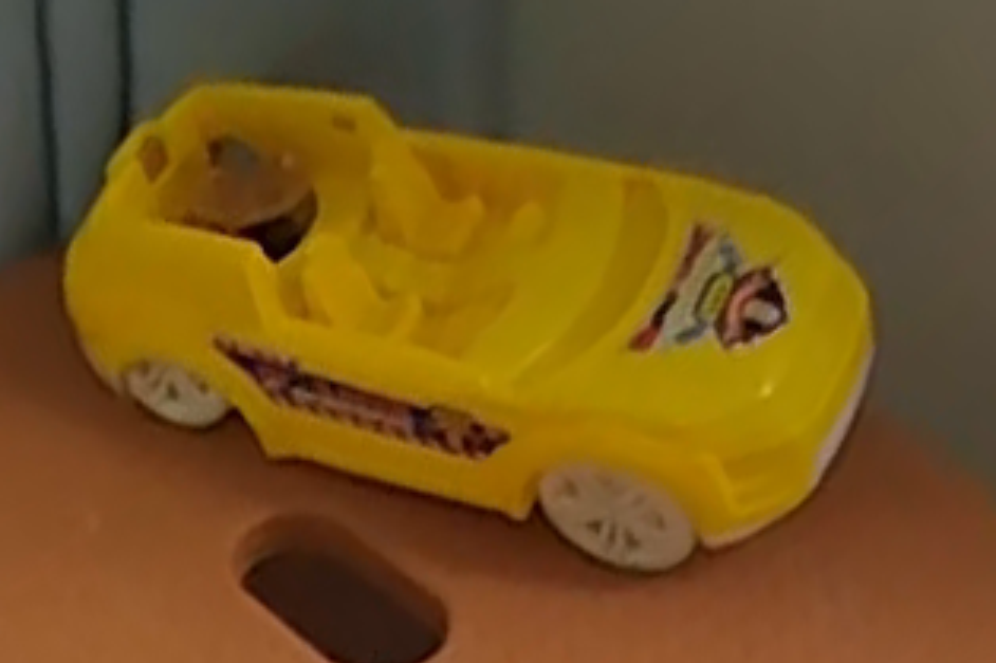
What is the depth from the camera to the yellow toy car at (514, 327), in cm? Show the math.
Edges: (101, 189), (846, 434)
Real span across the line of sight ≈ 18.6 cm
Span in the image = √((846 − 101)² + (434 − 189)²) = 784 px
Focal length ≈ 1970 px
Depth = focal length × real span / span in the image = 1970 × 18.6 / 784 = 46.7 cm
